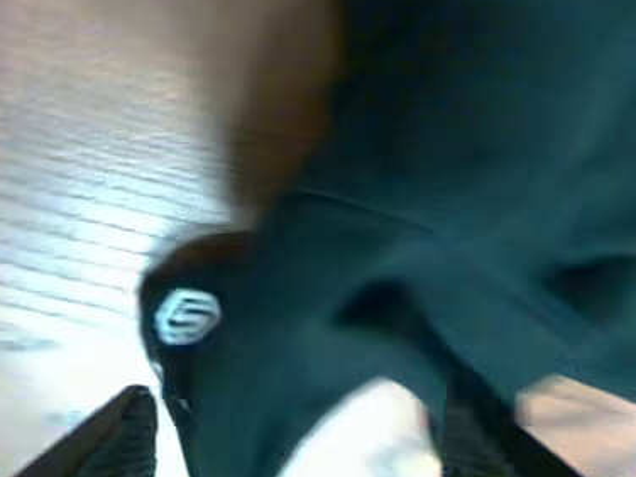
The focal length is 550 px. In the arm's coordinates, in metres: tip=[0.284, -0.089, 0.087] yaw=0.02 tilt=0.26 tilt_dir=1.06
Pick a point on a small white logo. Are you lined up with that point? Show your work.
Small white logo: at (186, 315)
Going straight down, the gripper lands at: (248, 255)
Offset right in the picture ≈ -0.021 m
Offset up in the picture ≈ -0.021 m
Picture right, in the arm's axes = (cos(yaw), sin(yaw)) = (cos(0.02), sin(0.02)) = (1.000, 0.020)
Picture up, in the arm's axes = (-sin(yaw), cos(yaw)) = (-0.020, 1.000)
Move = offset right × picture right + offset up × picture up = -0.021 × (1.000, 0.020) + (-0.021) × (-0.020, 1.000) = (-0.021, -0.021) m
Goal = tip + move = (0.284, -0.089) + (-0.021, -0.021) = (0.263, -0.110) m
Length of the move = √((-0.021)² + (-0.021)²) = 0.030 m
Lined up (within 0.02 m)? 0.030 ≥ 0.02, so no
